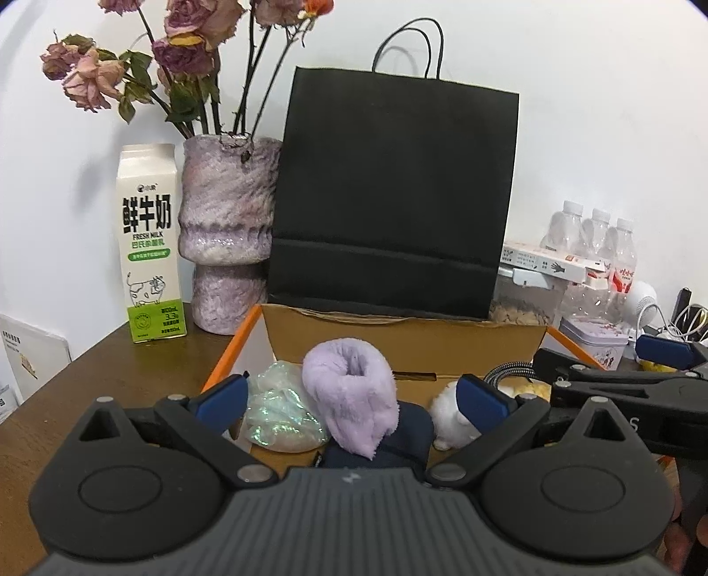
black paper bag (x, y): (393,199)
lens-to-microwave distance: not in frame
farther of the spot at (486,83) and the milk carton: the spot at (486,83)
